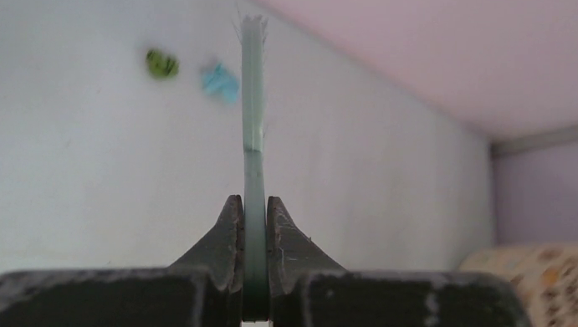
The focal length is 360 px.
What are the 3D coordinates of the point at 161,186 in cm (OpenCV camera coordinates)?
(-14.4, 2.6, 39.7)

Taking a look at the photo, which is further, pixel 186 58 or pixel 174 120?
pixel 186 58

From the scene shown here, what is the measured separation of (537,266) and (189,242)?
52.6cm

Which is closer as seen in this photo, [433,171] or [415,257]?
[415,257]

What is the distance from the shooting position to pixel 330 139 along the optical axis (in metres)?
0.573

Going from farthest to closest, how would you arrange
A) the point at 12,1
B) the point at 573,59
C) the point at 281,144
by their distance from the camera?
the point at 573,59
the point at 281,144
the point at 12,1

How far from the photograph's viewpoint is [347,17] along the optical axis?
53.7cm

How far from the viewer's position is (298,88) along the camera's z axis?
21.89 inches

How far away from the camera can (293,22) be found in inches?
21.81

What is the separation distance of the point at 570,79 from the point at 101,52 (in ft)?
2.330

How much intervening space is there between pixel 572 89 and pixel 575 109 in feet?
0.257

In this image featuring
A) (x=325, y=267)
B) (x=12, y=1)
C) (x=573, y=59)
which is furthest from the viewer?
(x=573, y=59)

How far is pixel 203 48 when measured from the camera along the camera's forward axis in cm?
46.9

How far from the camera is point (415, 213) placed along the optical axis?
66.1cm

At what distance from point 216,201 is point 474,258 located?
0.514 meters

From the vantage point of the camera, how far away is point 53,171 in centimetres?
33.6

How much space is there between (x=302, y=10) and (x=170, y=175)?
12.26 inches

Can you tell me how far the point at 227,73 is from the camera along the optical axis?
1.571 feet

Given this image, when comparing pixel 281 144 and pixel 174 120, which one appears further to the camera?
pixel 281 144

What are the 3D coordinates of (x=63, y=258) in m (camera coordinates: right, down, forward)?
(-0.215, 0.091, 0.327)

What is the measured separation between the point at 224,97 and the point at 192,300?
0.457m

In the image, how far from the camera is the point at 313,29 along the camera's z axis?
56.5 centimetres

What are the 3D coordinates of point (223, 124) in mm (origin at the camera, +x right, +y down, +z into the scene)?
(-86, -51, 464)
